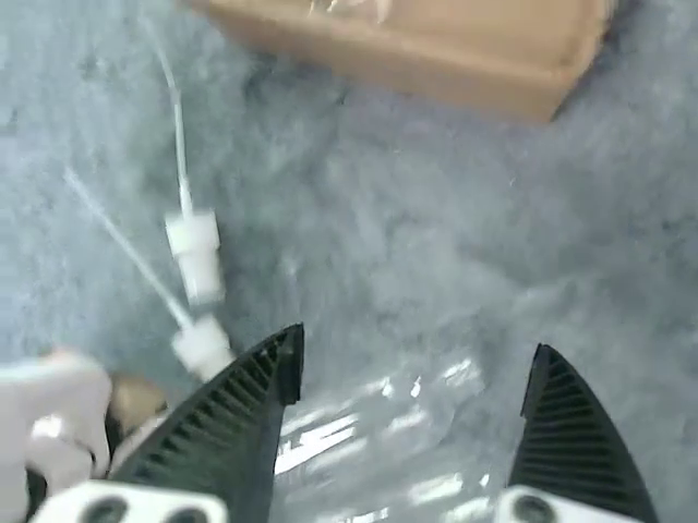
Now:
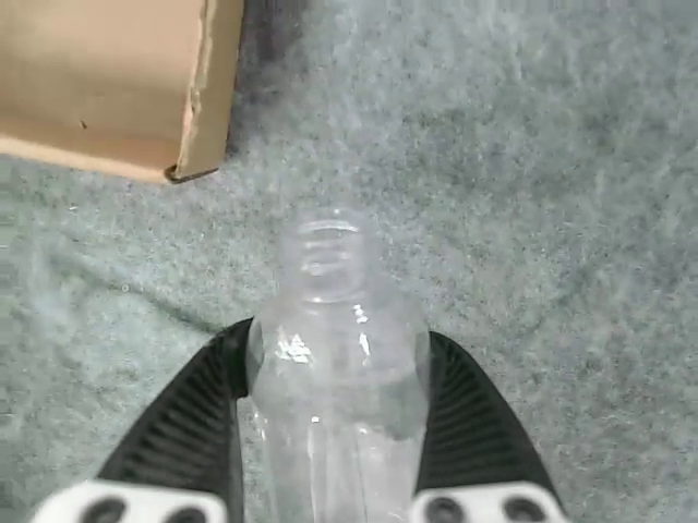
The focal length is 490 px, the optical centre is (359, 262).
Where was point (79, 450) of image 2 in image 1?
[350, 362]
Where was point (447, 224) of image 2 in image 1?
out of view
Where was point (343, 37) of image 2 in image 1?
out of view
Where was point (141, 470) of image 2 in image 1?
on the gripper
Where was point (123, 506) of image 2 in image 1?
on the gripper
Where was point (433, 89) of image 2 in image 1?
out of view
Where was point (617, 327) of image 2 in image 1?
out of view
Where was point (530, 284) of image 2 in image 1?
out of view
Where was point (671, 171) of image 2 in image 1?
out of view
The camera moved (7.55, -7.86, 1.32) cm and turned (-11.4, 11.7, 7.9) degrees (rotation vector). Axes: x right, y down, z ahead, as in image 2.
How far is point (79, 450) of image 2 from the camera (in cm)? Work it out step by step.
Same point in image 1: (350, 362)
Lens distortion: small
With the camera's turn undone = (350, 362) rotated by (11.4, -11.7, -7.9) degrees = (257, 271)
Shift in y = 271 - 450 = -179 px
Pixels from centre = 271 - 262 = 9 px
Depth = (focal length * move down - pixels from centre * move ahead) / shift = (490 * (-7.86) - 9 * 1.32) / (-179) = (-3851.4 - 11.88) / (-179) = -3863.28 / (-179) = 21.6 cm
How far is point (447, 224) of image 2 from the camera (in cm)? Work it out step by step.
Same point in image 1: out of view, so can't triangulate
Depth by eye: about 19.3 cm
